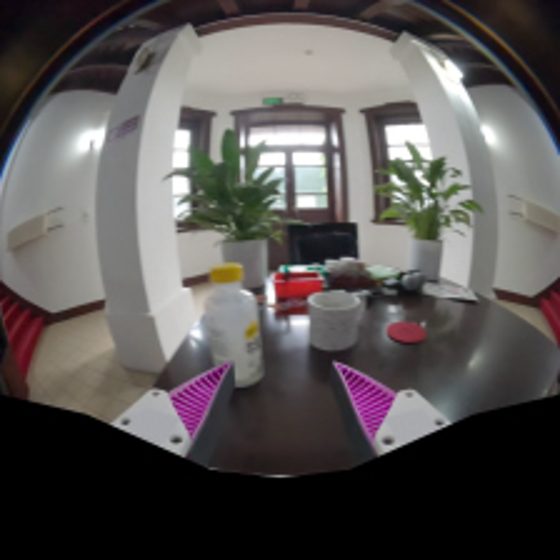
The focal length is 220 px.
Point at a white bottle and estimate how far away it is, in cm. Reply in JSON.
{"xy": [236, 328], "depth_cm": 25.4}
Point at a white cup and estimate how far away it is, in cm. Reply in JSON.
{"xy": [333, 318], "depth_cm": 34.3}
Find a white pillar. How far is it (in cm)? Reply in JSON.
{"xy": [151, 201], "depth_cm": 114.4}
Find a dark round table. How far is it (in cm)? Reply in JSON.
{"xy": [301, 401], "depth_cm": 24.9}
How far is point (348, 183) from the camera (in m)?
3.249
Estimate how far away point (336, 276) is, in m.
0.690
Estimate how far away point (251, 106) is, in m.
2.889
